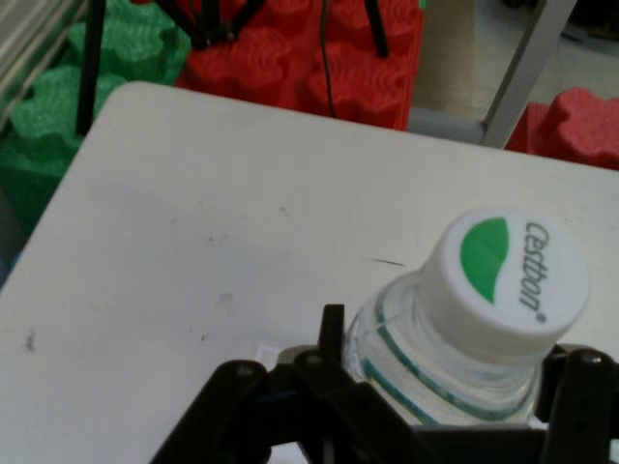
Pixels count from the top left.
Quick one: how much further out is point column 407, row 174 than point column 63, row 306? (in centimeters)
12.4cm, approximately.
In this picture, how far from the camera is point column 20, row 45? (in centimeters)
About 66.7cm from the camera.
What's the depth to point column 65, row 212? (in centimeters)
Close to 50.0cm.
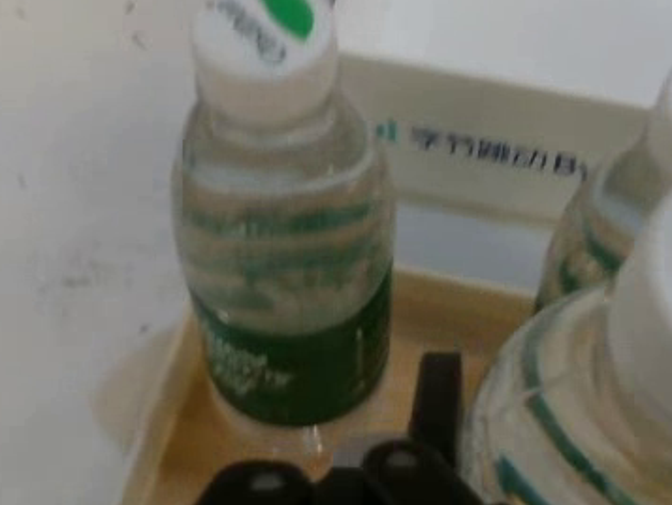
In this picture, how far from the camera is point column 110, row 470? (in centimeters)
About 40.0cm from the camera.
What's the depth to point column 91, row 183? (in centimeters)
Close to 46.5cm.
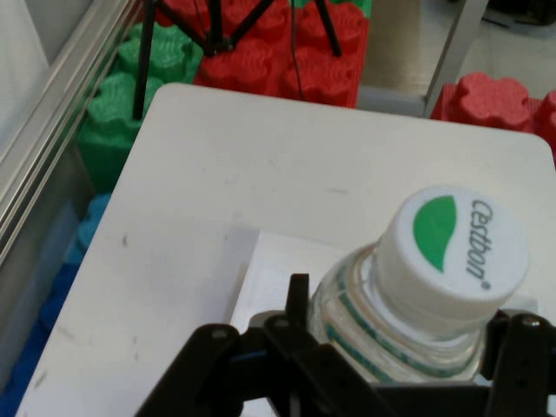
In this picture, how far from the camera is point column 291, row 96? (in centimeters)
About 102.9cm from the camera.
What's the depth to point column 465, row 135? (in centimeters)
Close to 79.8cm.
